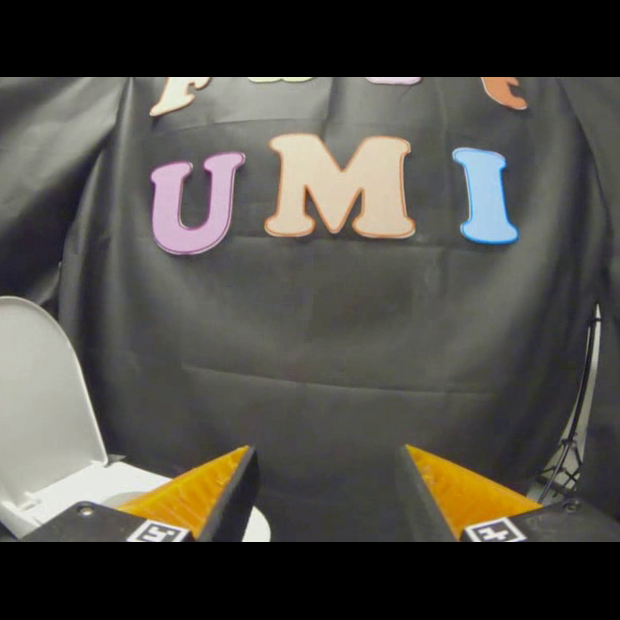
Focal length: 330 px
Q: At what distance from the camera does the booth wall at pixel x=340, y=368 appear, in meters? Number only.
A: 0.742
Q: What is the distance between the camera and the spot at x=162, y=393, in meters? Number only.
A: 0.815
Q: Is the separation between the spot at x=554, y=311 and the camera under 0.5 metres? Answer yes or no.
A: No.
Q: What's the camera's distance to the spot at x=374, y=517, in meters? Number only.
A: 0.729
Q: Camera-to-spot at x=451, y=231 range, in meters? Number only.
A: 0.700
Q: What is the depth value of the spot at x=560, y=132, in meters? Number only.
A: 0.613
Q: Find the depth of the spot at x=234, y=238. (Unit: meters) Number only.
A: 0.779
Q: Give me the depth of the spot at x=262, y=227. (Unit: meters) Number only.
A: 0.766
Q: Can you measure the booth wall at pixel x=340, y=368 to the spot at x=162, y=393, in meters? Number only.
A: 0.492
